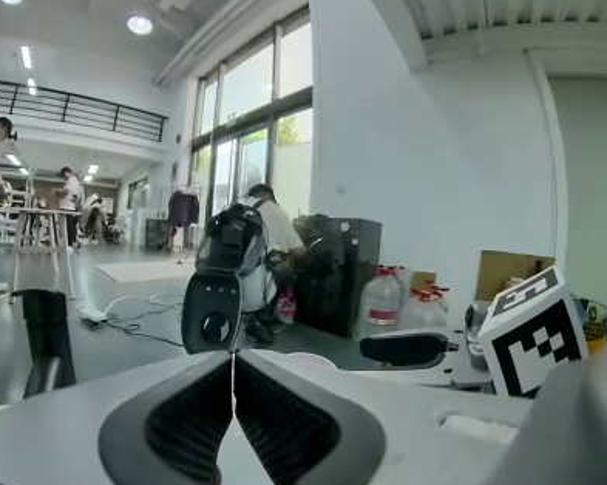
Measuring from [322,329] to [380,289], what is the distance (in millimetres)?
523

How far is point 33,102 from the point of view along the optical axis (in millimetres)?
2228

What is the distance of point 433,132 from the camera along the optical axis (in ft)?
6.377

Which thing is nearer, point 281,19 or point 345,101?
point 345,101

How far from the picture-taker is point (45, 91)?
239.0 centimetres

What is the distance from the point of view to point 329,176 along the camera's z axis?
253.3 cm

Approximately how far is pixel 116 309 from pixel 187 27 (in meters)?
5.780

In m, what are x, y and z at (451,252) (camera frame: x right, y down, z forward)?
(1.255, 0.091, 1.937)

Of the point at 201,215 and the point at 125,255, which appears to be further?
the point at 201,215

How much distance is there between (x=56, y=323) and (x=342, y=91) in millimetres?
2908

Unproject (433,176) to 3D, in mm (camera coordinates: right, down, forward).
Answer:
(1147, -546, 1986)

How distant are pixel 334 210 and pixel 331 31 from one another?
223.5cm

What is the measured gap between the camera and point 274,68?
10.490 ft

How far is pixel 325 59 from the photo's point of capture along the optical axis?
2430 millimetres

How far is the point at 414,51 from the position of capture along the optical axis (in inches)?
66.58

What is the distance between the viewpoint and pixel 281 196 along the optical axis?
3.343 m

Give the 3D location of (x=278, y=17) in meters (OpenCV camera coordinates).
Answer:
(-0.153, -3.851, 3.072)

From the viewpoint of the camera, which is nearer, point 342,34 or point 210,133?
point 342,34

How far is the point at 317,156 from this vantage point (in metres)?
2.600

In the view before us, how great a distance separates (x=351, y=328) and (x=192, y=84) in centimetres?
584.1

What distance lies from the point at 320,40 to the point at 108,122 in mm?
4854
